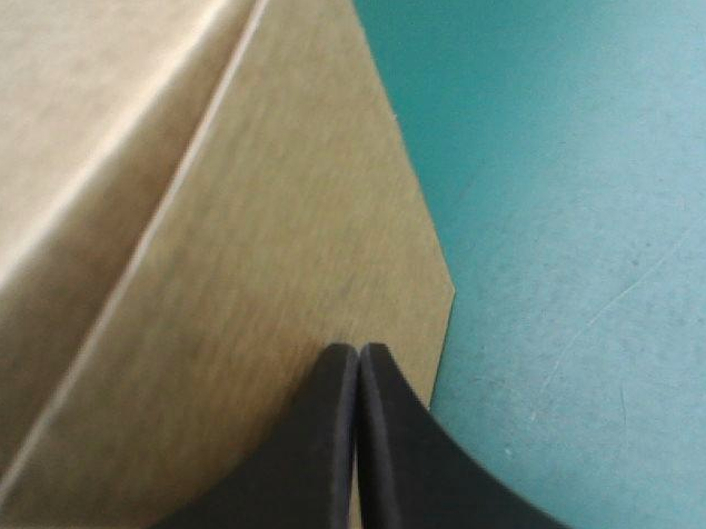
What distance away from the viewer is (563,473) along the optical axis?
8.31 inches

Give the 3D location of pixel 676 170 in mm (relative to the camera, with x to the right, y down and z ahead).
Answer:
(139, -41, 237)

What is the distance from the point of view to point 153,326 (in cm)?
6.9

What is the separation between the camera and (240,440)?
96 millimetres

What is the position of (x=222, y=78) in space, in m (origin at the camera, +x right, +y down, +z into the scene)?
(-0.017, -0.024, 0.071)

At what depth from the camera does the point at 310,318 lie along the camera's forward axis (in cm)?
11.1

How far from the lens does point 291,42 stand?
0.267 ft

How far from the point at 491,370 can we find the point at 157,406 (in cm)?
18.1

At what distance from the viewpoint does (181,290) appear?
7.3 centimetres

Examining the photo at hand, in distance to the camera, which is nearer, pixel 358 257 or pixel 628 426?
pixel 358 257

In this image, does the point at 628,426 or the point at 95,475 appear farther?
the point at 628,426

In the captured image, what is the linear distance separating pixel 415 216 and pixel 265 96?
9.0 cm

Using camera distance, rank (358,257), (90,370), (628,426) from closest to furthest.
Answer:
(90,370)
(358,257)
(628,426)

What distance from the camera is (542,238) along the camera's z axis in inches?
9.67

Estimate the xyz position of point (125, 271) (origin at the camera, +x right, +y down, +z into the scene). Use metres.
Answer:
(-0.026, 0.001, 0.064)

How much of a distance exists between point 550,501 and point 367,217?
0.145 m

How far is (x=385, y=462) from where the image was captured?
7.7 cm

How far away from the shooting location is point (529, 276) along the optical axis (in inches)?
9.50

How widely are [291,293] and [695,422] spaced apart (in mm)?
178

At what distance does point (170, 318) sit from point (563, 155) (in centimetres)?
22.8

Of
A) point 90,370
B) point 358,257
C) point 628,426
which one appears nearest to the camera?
point 90,370

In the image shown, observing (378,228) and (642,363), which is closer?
(378,228)
